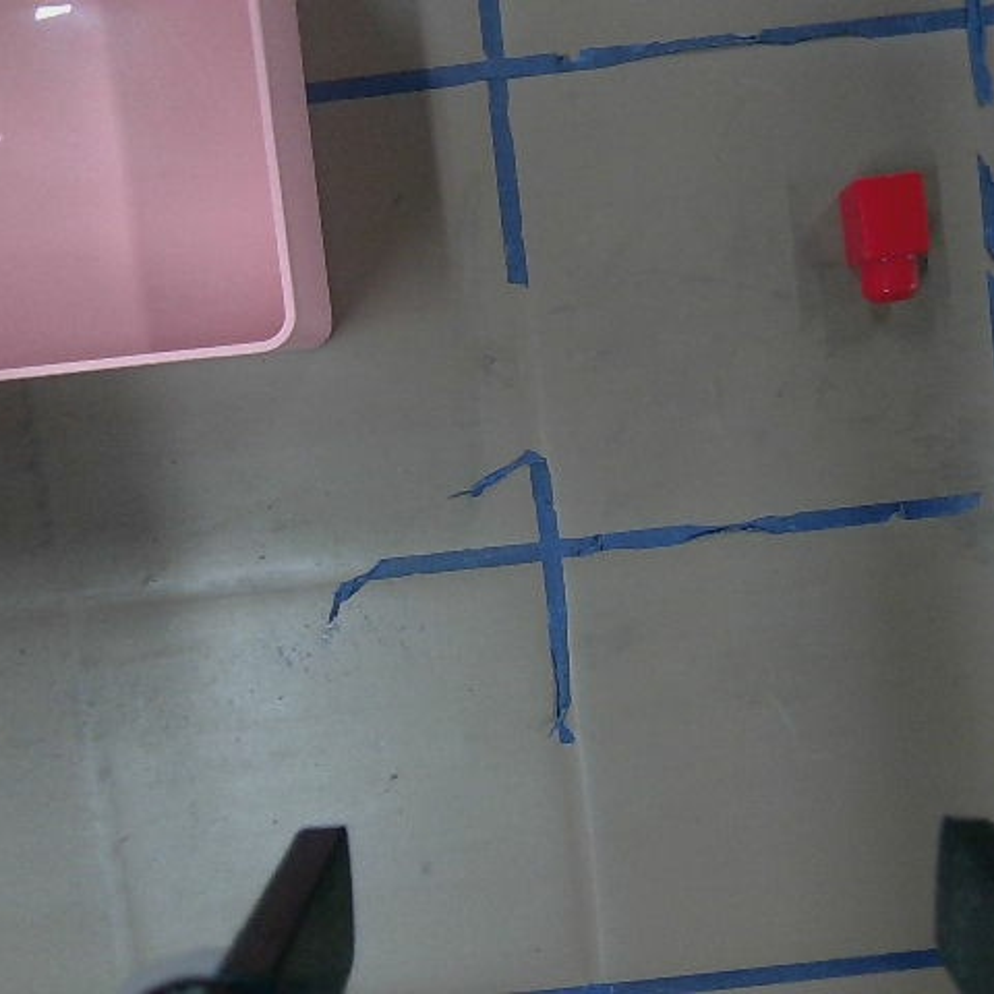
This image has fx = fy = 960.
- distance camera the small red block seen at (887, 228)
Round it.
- Somewhere near 45 cm.
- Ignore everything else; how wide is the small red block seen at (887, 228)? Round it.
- Looks like 4 cm.
